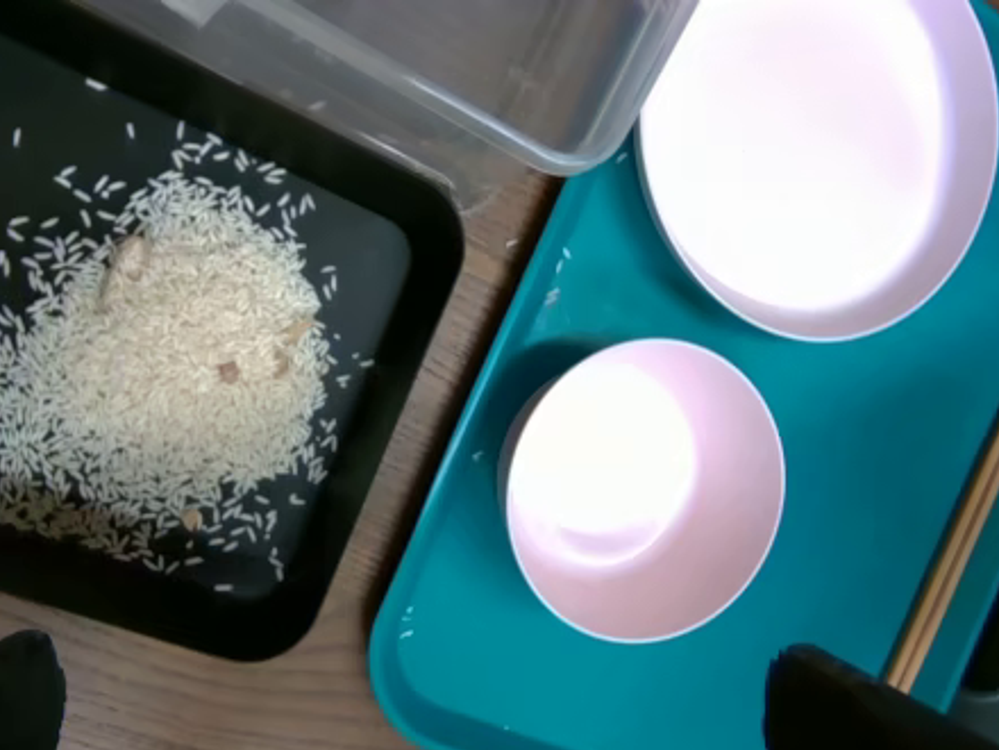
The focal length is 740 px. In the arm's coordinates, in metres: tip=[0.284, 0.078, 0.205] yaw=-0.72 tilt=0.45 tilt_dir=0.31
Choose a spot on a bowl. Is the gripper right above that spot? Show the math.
Bowl: at (639, 489)
Where the gripper would land: (289, 457)
Offset right in the image ≈ 0.152 m
Offset up in the image ≈ -0.016 m
Image right, in the arm's axes = (cos(yaw), sin(yaw)) = (cos(-0.72), sin(-0.72)) = (0.752, -0.659)
Image up, in the arm's axes = (-sin(yaw), cos(yaw)) = (0.659, 0.752)
Move = offset right × image right + offset up × image up = 0.152 × (0.752, -0.659) + (-0.016) × (0.659, 0.752) = (0.104, -0.112) m
New position = tip + move = (0.284, 0.078) + (0.104, -0.112) = (0.388, -0.034) m
Length of the move = √(0.104² + (-0.112)²) = 0.153 m
Lined up (within 0.02 m)? 0.153 ≥ 0.02, so no
